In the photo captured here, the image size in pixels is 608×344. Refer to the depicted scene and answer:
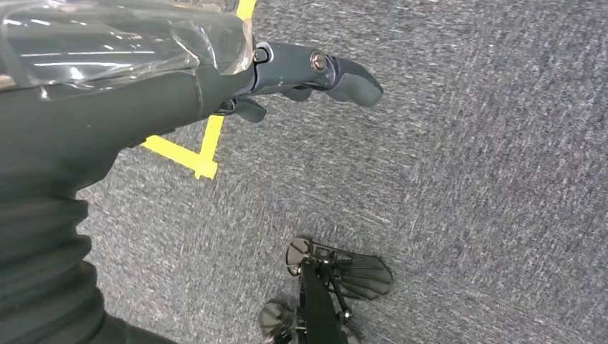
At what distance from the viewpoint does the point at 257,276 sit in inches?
22.27

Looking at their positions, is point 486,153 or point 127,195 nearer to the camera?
point 486,153

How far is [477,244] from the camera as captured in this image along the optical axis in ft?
1.439

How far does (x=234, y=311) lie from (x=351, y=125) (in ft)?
1.325

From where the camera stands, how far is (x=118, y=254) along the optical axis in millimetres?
690

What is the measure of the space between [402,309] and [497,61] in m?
0.385

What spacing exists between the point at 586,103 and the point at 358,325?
0.445 m

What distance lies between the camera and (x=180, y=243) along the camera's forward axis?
0.628 m

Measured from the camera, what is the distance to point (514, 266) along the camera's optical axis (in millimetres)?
422

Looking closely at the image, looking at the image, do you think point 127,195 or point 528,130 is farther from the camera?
point 127,195

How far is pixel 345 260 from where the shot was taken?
50.4 centimetres

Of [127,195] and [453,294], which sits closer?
[453,294]

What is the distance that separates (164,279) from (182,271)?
51 mm

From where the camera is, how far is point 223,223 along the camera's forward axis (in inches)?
23.25

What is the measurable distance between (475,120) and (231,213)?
432 mm

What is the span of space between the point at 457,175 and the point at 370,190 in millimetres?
128

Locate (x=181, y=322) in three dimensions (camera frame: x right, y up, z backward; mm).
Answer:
(-247, -299, -623)

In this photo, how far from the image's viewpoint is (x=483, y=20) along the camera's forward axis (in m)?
0.433

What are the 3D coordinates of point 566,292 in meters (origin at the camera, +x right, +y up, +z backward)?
(0.343, -0.154, -0.401)

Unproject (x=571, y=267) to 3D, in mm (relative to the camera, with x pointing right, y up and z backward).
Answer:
(348, -121, -399)

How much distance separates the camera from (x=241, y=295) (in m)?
0.577
